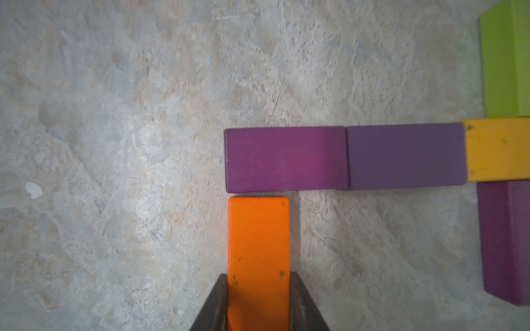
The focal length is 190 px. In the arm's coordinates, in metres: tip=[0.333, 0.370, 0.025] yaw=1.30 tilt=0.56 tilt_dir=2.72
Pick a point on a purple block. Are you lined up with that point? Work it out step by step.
Purple block: at (285, 159)
Spot straight below the gripper: (257, 281)
Offset right in the picture ≈ 0.013 m
Offset up in the picture ≈ 0.059 m
Picture right, in the arm's axes = (cos(yaw), sin(yaw)) = (cos(1.30), sin(1.30)) = (0.267, 0.964)
Picture up, in the arm's axes = (-sin(yaw), cos(yaw)) = (-0.964, 0.267)
Move = offset right × picture right + offset up × picture up = 0.013 × (0.267, 0.964) + 0.059 × (-0.964, 0.267) = (-0.053, 0.028) m
Goal = tip + move = (0.333, 0.370) + (-0.053, 0.028) = (0.280, 0.398) m
Length of the move = √((-0.053)² + 0.028²) = 0.060 m
Lined up (within 0.02 m)? 0.060 ≥ 0.02, so no
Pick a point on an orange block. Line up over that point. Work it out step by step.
Orange block: at (258, 243)
Spot straight below the gripper: (257, 281)
Offset right in the picture ≈ -0.001 m
Offset up in the picture ≈ 0.021 m
Picture right, in the arm's axes = (cos(yaw), sin(yaw)) = (cos(1.30), sin(1.30)) = (0.267, 0.964)
Picture up, in the arm's axes = (-sin(yaw), cos(yaw)) = (-0.964, 0.267)
Move = offset right × picture right + offset up × picture up = -0.001 × (0.267, 0.964) + 0.021 × (-0.964, 0.267) = (-0.021, 0.005) m
Goal = tip + move = (0.333, 0.370) + (-0.021, 0.005) = (0.312, 0.375) m
Length of the move = √((-0.021)² + 0.005²) = 0.022 m
Lined up before the move (within 0.02 m)? 0.022 ≥ 0.02, so no
